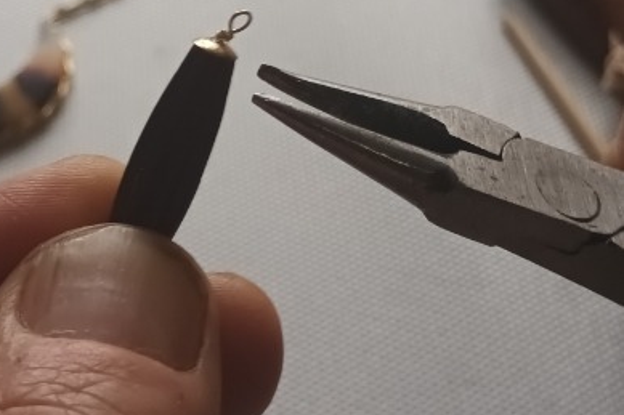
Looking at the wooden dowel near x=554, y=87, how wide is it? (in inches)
0.2 in
